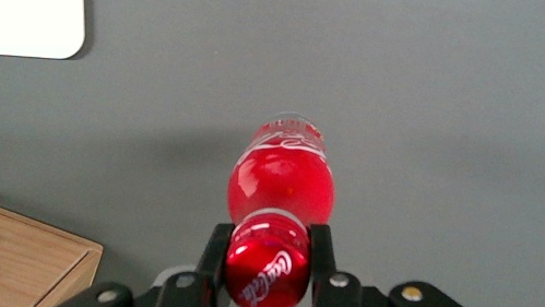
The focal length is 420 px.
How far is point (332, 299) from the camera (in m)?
0.100
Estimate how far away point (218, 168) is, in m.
0.590
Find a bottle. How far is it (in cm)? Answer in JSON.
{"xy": [280, 187], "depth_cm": 17.3}
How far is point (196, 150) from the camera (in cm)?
58.5
